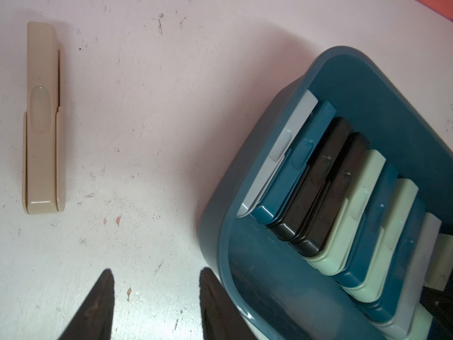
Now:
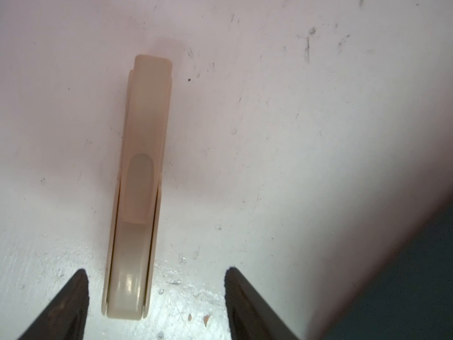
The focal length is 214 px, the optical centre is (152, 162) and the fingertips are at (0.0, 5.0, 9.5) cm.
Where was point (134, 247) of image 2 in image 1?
[42, 152]
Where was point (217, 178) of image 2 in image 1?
[110, 115]
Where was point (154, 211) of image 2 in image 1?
[55, 126]
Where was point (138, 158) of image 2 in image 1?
[37, 89]
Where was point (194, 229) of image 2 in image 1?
[99, 153]
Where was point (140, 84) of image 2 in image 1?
[33, 41]
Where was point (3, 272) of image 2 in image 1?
out of view
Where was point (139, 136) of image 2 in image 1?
[35, 74]
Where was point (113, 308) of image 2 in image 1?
[31, 203]
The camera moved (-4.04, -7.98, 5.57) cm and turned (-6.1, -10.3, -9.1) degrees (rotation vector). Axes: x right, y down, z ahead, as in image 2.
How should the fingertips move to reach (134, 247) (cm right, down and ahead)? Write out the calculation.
In image 1: (42, 152)
Lens distortion: small
Corrected for the turn = (42, 152) rotated by (6.1, 10.3, 9.1) degrees = (90, 117)
Disparity in y = 117 - 247 = -130 px
Pixels from centre = 117 - 162 = -45 px
Depth = (focal length * move down - pixels from centre * move ahead) / disparity = (214 * (-7.98) - (-45) * 5.57) / (-130) = (-1707.72 - (-250.65)) / (-130) = -1457.07 / (-130) = 11.2 cm
Right of the camera ≈ -0.9 cm
Down from the camera ≈ 4.2 cm
From the fingertips = (right, down, depth) - fingertips = (-0.9, 4.2, 11.2) - (0.0, 5.0, 9.5) = (-0.9, -0.8, 1.7) cm
Would closing now pinch that exact spot? no
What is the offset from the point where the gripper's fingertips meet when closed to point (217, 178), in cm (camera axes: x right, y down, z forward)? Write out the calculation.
In image 1: (110, 115)
Lens distortion: small
Corrected for the turn = (110, 115) rotated by (6.1, 10.3, 9.1) degrees = (158, 88)
Disparity in y = 88 - 178 = -90 px
Pixels from centre = 88 - 162 = -74 px
Depth = (focal length * move down - pixels from centre * move ahead) / disparity = (214 * (-7.98) - (-74) * 5.57) / (-90) = (-1707.72 - (-412.18)) / (-90) = -1295.54 / (-90) = 14.4 cm
Right of the camera = (x - centre x) * depth / focal length = (217 - 152) * 14.4 / 214 = 4.4 cm
Down from the camera = (y - centre y) * depth / focal length = (178 - 162) * 14.4 / 214 = 1.1 cm
From the fingertips = (right, down, depth) - fingertips = (4.4, 1.1, 14.4) - (0.0, 5.0, 9.5) = (4.4, -3.9, 4.9) cm
Would closing now pinch that exact spot? no
